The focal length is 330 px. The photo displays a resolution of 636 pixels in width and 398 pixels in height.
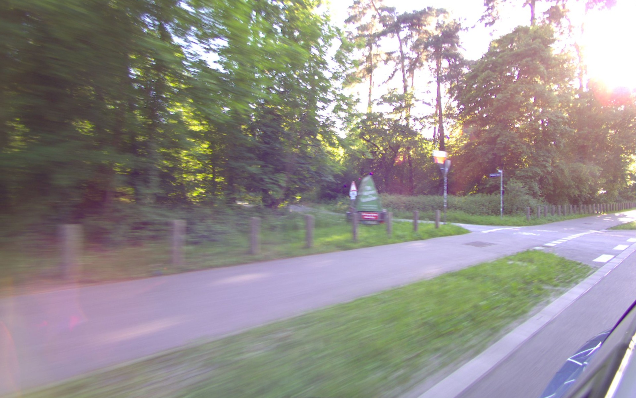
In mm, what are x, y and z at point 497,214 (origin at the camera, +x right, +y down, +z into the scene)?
(11251, 1158, 20169)

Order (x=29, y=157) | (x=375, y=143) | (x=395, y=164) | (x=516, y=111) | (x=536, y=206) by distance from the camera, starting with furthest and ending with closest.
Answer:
(x=395, y=164), (x=375, y=143), (x=516, y=111), (x=536, y=206), (x=29, y=157)

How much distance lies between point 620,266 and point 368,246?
549 cm

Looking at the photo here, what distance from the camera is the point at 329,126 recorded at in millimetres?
12704

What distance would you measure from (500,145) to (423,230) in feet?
63.5

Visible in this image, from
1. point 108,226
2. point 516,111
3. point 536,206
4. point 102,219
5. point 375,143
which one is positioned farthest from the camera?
point 375,143

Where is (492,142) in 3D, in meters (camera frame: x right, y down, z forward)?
(14.37, -4.09, 26.46)

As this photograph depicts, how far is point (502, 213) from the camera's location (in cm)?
2067

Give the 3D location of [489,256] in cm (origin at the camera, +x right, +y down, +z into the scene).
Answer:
(441, 147, 823)

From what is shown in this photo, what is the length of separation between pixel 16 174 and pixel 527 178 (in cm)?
2807

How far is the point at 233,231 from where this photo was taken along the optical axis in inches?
347

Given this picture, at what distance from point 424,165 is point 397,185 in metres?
6.56

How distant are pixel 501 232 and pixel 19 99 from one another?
15.2 meters

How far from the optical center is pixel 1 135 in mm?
7137

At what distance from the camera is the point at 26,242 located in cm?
619

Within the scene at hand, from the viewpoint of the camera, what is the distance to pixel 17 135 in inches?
272

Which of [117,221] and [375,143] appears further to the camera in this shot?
[375,143]

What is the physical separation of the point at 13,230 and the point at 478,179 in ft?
124

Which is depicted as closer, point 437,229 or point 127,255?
point 127,255

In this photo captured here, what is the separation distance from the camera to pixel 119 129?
10.0m

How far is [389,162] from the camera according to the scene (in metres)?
38.5

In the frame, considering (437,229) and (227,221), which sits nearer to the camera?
(227,221)

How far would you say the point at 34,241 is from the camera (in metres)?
6.46
